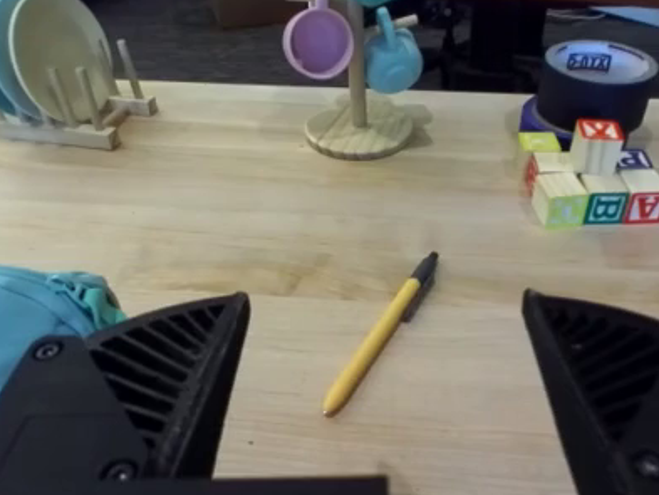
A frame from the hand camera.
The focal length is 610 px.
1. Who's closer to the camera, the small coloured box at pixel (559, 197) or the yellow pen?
The yellow pen.
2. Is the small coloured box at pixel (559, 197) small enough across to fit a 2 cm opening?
No.
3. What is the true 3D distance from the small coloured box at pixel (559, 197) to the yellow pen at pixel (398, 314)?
15.5 cm.
